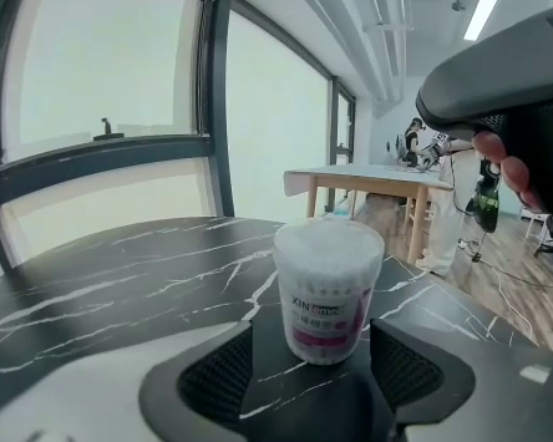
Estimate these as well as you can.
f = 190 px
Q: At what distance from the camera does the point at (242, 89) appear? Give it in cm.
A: Approximately 99.7 centimeters.
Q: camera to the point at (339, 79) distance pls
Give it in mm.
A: 1919 millimeters from the camera.
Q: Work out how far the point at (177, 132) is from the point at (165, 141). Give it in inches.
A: Just about 4.8 inches.
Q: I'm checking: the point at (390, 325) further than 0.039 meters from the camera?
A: yes
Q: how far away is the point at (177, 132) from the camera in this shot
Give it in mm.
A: 797 millimeters.
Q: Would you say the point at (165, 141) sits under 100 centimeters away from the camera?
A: yes
